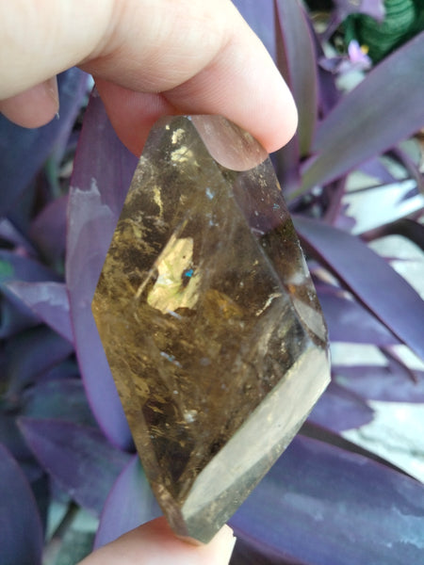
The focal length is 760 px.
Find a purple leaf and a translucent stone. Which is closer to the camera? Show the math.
Purple leaf: at (91, 251), depth ≈ 16.9 cm
Translucent stone: at (209, 319), depth ≈ 13.1 cm
Compare the depths: 13.1 < 16.9
Closer: translucent stone
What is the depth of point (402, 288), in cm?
18.6
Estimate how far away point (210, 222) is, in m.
0.13
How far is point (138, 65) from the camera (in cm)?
15.2
